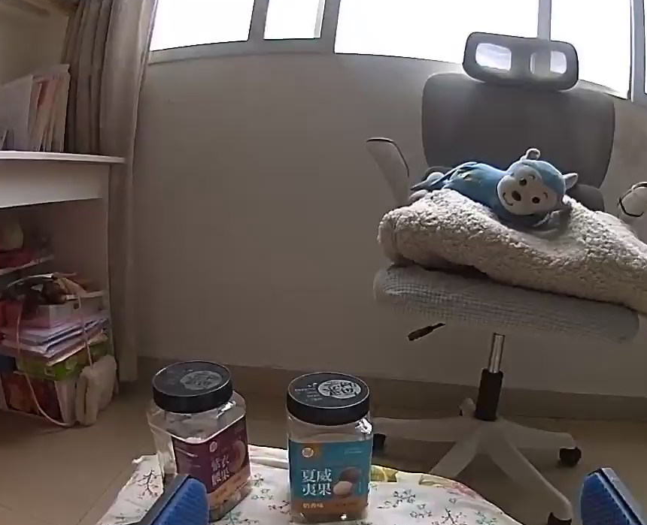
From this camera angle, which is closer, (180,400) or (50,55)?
(180,400)

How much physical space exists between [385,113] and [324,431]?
104.0 cm

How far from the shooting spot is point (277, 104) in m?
1.320

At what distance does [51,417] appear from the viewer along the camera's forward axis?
114.9 cm

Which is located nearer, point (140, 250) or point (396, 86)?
point (396, 86)

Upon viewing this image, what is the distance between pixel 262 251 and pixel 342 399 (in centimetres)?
93.4

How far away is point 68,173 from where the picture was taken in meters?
1.075

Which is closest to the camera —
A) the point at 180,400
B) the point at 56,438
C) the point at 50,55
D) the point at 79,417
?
the point at 180,400

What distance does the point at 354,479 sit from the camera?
1.548 ft

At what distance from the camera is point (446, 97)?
1147 mm

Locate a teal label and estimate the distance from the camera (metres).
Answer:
[329, 445], 0.460 metres

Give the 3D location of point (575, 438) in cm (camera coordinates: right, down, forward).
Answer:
(74.2, 50.3, 115.2)

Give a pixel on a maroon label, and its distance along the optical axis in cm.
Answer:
(202, 451), 45.7 cm

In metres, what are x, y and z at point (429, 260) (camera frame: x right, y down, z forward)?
(0.177, -0.006, 0.772)

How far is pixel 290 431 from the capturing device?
1.538 feet

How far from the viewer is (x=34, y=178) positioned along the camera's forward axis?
0.938m

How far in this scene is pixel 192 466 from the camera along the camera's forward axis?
45.8cm

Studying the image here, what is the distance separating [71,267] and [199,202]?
0.465 m

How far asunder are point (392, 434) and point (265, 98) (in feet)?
3.301
